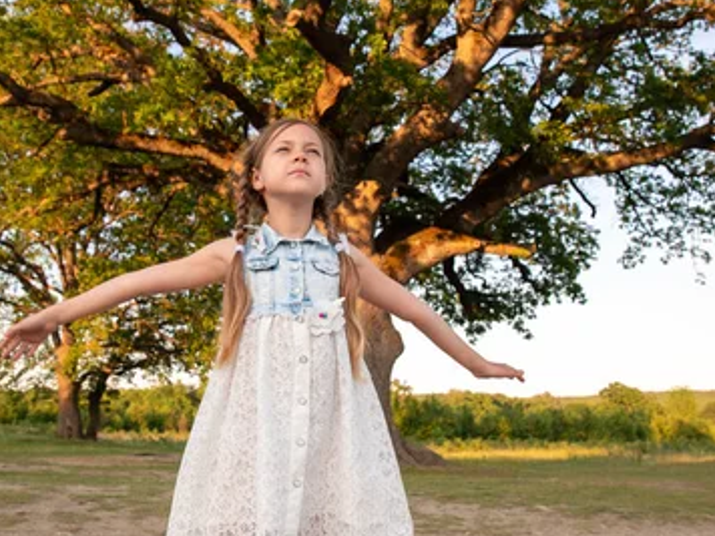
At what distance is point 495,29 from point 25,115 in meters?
7.98

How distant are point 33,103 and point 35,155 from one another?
231 centimetres

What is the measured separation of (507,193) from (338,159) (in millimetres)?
14222

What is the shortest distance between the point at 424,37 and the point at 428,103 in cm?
219

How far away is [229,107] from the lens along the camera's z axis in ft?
55.9

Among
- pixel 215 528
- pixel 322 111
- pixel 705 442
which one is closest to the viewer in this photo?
pixel 215 528

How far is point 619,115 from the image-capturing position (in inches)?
664

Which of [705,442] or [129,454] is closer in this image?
[129,454]

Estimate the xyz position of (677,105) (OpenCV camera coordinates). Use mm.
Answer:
(5276, -2689, 16863)

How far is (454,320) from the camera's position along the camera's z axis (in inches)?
908

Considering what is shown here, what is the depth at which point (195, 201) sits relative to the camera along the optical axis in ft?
64.3

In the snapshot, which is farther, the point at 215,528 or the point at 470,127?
the point at 470,127

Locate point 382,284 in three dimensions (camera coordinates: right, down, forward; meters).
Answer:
(0.10, 0.06, 4.03)

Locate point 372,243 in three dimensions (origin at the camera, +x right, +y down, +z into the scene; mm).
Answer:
(248, -406, 16980)

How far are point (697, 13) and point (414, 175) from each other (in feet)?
22.4

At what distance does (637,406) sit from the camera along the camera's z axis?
38809 mm

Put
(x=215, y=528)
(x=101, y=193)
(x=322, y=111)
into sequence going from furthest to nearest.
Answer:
(x=101, y=193)
(x=322, y=111)
(x=215, y=528)

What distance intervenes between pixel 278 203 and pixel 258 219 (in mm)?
223

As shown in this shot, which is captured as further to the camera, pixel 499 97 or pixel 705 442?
pixel 705 442

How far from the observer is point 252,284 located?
12.1 feet

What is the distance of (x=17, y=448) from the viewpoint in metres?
22.7

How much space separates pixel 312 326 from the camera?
11.9 ft

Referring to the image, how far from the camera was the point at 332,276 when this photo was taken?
3.76 meters
